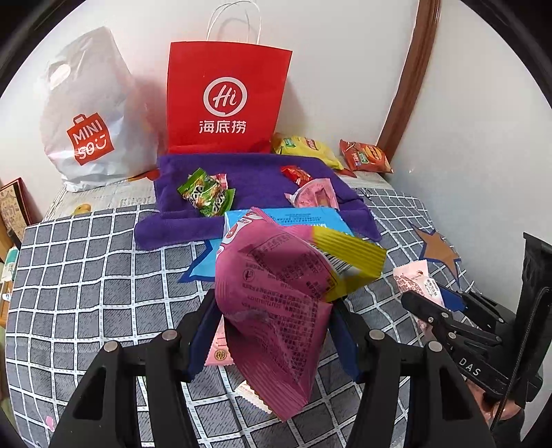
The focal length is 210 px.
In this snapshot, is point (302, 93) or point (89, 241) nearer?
point (89, 241)

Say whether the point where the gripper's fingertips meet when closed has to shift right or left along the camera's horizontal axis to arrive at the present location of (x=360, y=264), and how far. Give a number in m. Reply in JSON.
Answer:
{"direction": "right", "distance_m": 0.041}

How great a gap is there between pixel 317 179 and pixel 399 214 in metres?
0.250

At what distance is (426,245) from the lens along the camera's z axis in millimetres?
373

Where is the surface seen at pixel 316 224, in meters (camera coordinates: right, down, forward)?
(0.053, -0.018, 0.254)

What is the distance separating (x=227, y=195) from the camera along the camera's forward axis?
0.315 meters

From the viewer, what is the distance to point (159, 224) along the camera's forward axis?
0.765 ft

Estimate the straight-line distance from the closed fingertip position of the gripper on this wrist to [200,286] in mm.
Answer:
130

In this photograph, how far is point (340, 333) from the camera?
83 mm

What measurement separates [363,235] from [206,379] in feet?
1.077

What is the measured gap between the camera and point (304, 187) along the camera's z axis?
1.100 feet

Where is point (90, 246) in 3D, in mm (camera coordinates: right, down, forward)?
(-265, 11, 224)

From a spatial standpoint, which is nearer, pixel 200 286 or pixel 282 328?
pixel 282 328

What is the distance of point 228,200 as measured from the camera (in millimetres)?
315

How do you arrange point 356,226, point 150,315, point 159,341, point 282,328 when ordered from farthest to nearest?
point 356,226
point 150,315
point 282,328
point 159,341

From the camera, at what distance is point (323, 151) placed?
52.2 centimetres

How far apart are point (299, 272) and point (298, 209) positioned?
184 millimetres

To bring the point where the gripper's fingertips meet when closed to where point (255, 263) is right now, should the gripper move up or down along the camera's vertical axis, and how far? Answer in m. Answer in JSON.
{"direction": "up", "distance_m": 0.024}

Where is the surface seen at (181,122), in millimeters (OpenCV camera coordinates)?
(-179, -229, 343)

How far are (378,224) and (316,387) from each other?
323 millimetres

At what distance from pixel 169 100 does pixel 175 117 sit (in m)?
0.040

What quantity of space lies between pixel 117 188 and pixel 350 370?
1.470 feet

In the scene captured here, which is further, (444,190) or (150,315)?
(444,190)

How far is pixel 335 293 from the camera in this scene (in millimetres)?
94

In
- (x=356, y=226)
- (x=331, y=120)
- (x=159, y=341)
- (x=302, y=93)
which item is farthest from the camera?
(x=331, y=120)

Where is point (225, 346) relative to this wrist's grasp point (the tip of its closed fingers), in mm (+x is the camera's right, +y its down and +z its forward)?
(-43, 62, 41)

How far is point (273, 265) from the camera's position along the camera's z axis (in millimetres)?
95
